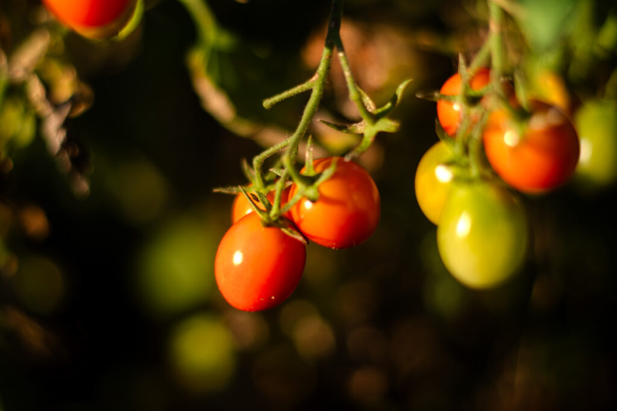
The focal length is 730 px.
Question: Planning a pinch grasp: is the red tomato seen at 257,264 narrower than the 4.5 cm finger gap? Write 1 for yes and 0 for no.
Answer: 1

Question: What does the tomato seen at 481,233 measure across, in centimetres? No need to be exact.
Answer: ~3 cm

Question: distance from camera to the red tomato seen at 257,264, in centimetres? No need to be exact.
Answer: ~23 cm

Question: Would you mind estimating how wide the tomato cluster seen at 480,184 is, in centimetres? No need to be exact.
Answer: ~5 cm

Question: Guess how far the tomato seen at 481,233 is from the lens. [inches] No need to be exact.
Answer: ~9 in

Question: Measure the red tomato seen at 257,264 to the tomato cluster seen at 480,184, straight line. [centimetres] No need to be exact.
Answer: ~8 cm

